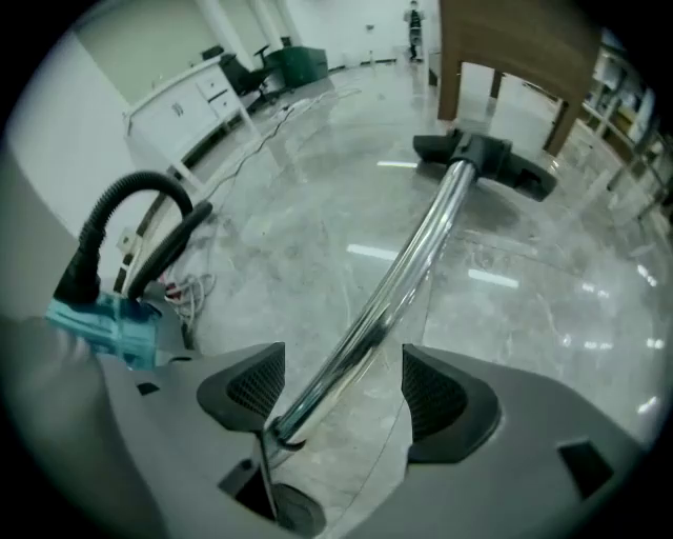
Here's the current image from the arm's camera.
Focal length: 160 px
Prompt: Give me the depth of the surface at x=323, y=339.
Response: Roughly 0.216m.

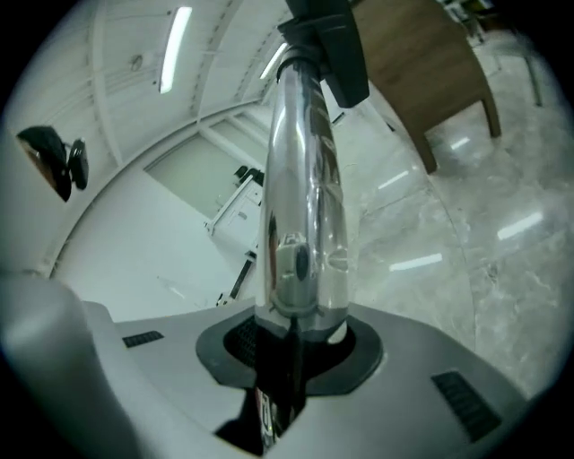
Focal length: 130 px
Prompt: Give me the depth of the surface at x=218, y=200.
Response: Roughly 2.077m.

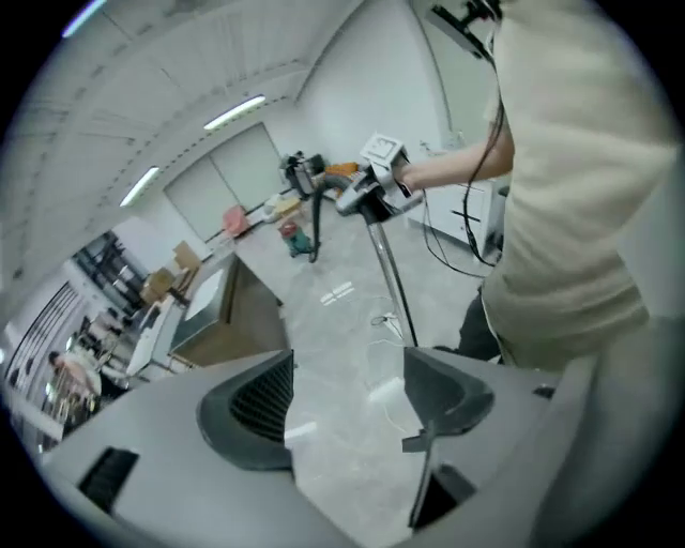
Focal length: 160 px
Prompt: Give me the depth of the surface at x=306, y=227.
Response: Roughly 3.099m.

